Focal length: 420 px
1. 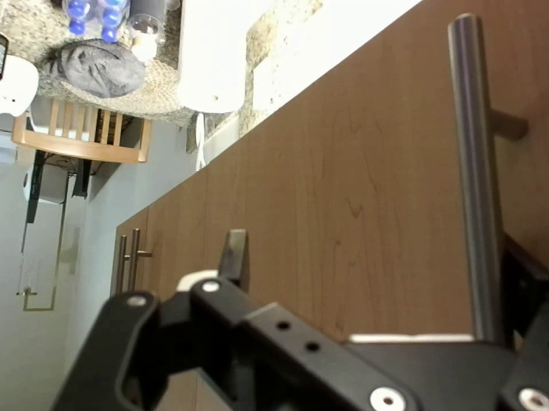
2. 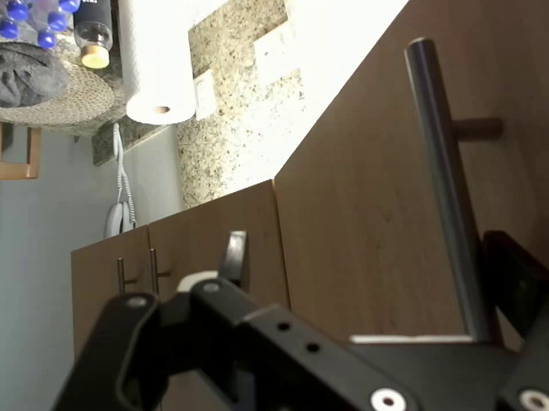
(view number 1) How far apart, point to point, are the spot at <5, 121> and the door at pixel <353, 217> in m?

3.67

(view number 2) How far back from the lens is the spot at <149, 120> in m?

1.02

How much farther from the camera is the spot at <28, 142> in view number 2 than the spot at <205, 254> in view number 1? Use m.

1.07

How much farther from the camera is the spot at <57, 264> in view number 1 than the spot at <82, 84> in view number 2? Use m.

2.80

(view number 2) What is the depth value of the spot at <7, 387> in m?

1.90

